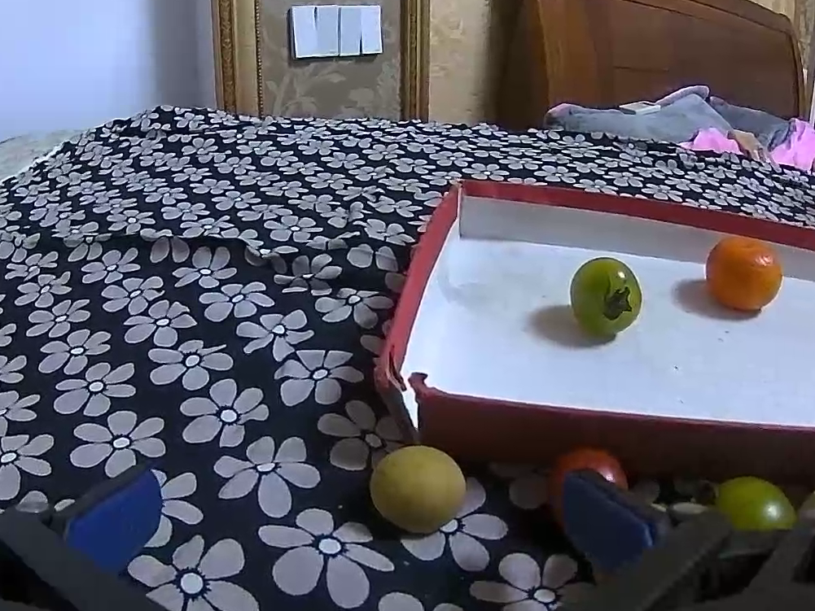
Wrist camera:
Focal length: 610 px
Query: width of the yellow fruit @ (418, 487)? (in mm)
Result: 26 millimeters
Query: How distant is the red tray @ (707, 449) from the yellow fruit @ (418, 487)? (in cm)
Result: 9.6 centimeters
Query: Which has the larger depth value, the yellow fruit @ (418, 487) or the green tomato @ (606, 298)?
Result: The green tomato
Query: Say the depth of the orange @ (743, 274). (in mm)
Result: 265 millimeters
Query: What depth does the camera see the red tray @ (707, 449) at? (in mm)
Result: 170 millimeters
